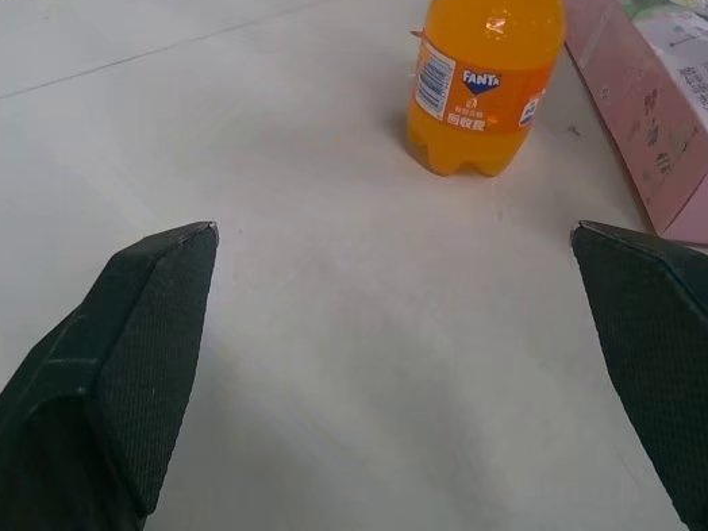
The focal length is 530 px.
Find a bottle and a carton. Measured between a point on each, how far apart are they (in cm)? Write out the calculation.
Bottle: at (495, 24), depth: about 19.2 cm
Carton: at (681, 88), depth: about 21.2 cm
Difference across the image: about 8.4 cm
Depth difference = 21.2 - 19.2 = 2.0 cm
Straight-line distance = sqrt(difference across the image^2 + depth difference^2) = sqrt(8.4^2 + 2.0^2) = 8.6 cm
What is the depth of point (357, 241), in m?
0.21
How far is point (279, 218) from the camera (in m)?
0.22
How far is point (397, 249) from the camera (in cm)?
20.8
